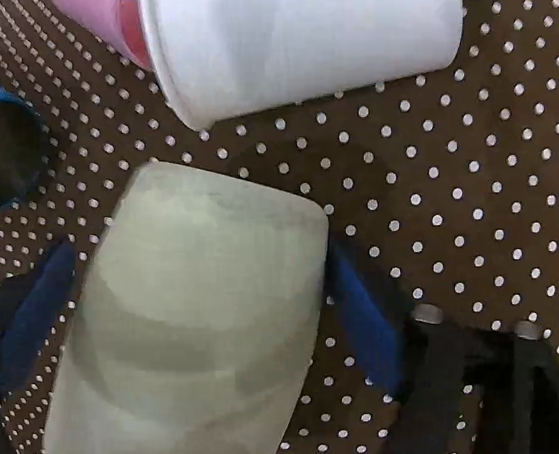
[request] Range to the surface at (176, 48)?
[reply] 3.4 in.
[request] distance camera the surface at (121, 182)
[reply] 6.4 in.
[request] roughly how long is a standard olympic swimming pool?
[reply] 50 metres
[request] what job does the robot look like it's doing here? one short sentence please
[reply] it seems to be picking up or moving cups on a table.
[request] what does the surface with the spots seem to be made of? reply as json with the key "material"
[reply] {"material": "fabric"}
[request] For this image, determine the depth of the white cup seen at (300, 14).
[reply] 3.4 in.
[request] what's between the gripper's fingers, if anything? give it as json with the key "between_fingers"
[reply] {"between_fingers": "pale greenish cup-like object"}
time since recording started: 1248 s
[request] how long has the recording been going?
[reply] 1248 seconds
[request] is the dotted tablecloth seen at (506, 189) further away than 6.9 in from cam
[reply] No.
